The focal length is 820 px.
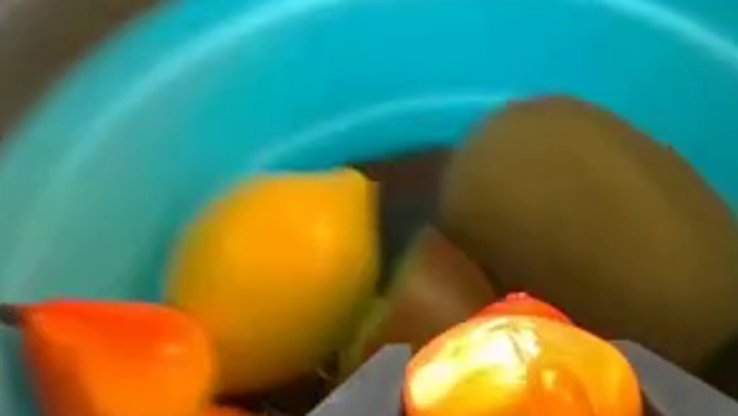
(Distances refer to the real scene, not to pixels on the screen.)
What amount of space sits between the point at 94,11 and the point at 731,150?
12.9cm

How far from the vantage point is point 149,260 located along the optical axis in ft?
0.573

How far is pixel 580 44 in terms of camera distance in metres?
0.180

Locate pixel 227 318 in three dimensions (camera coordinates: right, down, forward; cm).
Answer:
(-2.7, 2.2, 16.4)

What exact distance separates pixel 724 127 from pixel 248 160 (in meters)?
0.102

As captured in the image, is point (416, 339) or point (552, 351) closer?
point (552, 351)

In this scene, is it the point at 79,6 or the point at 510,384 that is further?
the point at 79,6

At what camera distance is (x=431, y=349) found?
0.304 ft

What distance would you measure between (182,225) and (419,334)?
0.189 feet

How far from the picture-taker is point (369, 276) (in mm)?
176

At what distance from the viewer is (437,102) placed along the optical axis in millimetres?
194

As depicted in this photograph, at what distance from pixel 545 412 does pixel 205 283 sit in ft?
0.329

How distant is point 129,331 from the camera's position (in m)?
0.148

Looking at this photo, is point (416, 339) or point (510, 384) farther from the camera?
point (416, 339)

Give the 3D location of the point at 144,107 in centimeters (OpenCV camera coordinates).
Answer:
(-4.5, -2.0, 17.2)

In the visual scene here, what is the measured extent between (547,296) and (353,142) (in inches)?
2.48

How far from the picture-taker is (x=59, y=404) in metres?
0.145

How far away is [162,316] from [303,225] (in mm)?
34

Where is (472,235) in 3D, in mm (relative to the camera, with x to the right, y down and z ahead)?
(21, 6, 166)

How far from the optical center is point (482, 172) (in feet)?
0.559

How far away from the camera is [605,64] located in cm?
17.8
